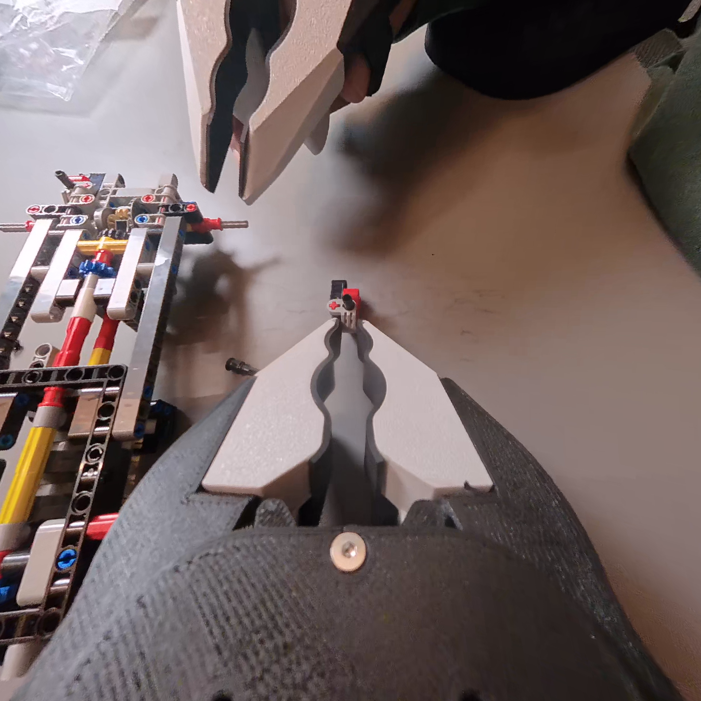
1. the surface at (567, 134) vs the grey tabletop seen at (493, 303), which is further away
Farther: the surface at (567, 134)
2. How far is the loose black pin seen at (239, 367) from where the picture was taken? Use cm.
It's about 16.1 cm away.
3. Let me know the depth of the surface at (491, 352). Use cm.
Depth: 15.0 cm.
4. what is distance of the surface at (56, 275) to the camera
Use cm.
Close to 14.0 cm.
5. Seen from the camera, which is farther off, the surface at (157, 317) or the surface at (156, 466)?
My answer is the surface at (157, 317).
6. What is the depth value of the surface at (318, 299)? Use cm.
17.4 cm.
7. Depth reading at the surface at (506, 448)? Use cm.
Estimated at 7.3 cm.
